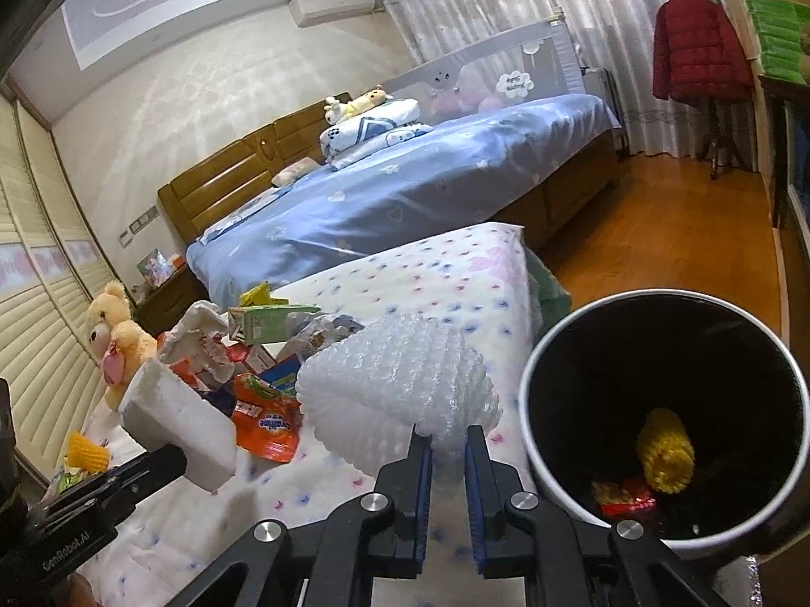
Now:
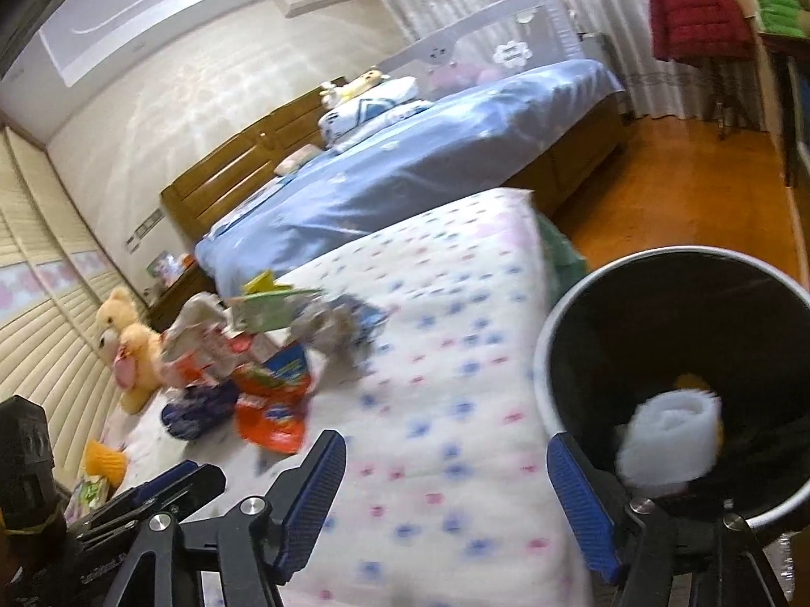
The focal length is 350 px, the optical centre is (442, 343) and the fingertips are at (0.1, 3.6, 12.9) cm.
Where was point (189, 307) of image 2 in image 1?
[192, 313]
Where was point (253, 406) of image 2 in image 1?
[248, 415]
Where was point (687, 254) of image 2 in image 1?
[665, 297]
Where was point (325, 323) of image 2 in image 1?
[324, 341]
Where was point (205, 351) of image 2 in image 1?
[203, 357]
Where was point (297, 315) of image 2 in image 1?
[297, 331]
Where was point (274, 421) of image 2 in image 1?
[268, 430]
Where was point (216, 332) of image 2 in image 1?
[215, 340]
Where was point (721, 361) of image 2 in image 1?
[696, 397]
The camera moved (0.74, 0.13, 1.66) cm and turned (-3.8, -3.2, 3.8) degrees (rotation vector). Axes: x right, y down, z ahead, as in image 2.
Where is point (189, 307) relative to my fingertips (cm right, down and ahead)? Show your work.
Match in image 1: (192, 313)
Lens distortion: large, but it mostly cancels out here
With the camera's turn undone = (192, 313) rotated by (3.8, 3.2, -3.8) degrees = (217, 307)
Parallax in x = 217 − 189 = 28 px
Pixels from centre = 217 − 442 = -225 px
Depth = (focal length × move right − pixels from centre × move ahead) ÷ parallax = (350 × 0.74 − (-225) × 1.66) ÷ 28 = (259 − (-373.5)) ÷ 28 = 632.5 ÷ 28 = 22.6 cm
Right of the camera ≈ -20.3 cm
Down from the camera ≈ -2.9 cm
Offset = (right, down, depth) − fingertips = (-20.3, -2.9, 22.6) − (0.1, 3.6, 12.9) = (-20.4, -6.5, 9.7) cm
If I closed now, would that point be between the fingertips? no
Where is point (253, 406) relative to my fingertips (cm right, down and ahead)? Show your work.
Match in image 1: (248, 415)
Lens distortion: large, but it mostly cancels out here
With the camera's turn undone = (248, 415) rotated by (3.8, 3.2, -3.8) degrees = (279, 401)
Parallax in x = 279 − 253 = 26 px
Pixels from centre = 279 − 442 = -163 px
Depth = (focal length × move right − pixels from centre × move ahead) ÷ parallax = (350 × 0.74 − (-163) × 1.66) ÷ 26 = (259 − (-270.58)) ÷ 26 = 529.58 ÷ 26 = 20.4 cm
Right of the camera ≈ -12.5 cm
Down from the camera ≈ 4.1 cm
Offset = (right, down, depth) − fingertips = (-12.5, 4.1, 20.4) − (0.1, 3.6, 12.9) = (-12.6, 0.5, 7.5) cm
If I closed now, would that point be between the fingertips? no
